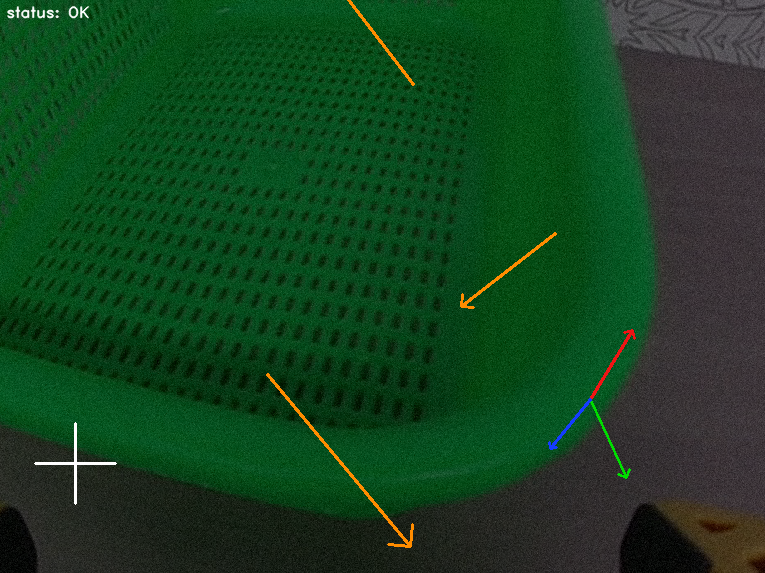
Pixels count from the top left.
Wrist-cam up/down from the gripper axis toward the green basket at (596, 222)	up
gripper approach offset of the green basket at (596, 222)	7.9 cm
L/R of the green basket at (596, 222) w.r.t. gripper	right
